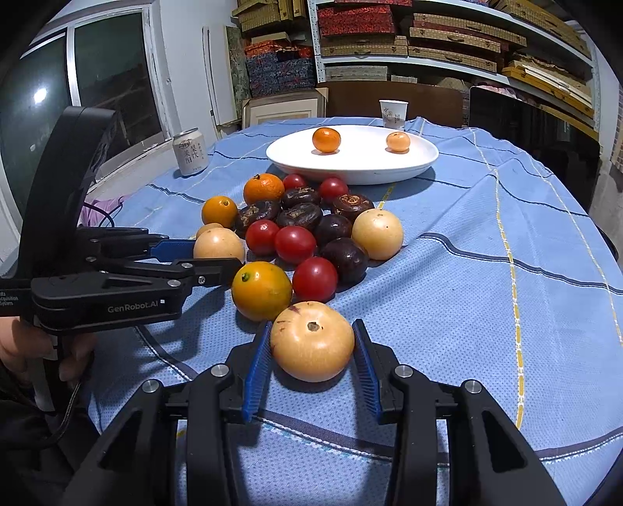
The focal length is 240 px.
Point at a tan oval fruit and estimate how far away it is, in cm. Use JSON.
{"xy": [312, 339], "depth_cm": 10.1}
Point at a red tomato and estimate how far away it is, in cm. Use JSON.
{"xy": [314, 280], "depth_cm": 14.3}
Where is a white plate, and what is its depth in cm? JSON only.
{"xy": [362, 160], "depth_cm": 33.1}
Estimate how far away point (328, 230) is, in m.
0.18
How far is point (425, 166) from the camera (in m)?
0.24
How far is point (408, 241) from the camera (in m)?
0.19
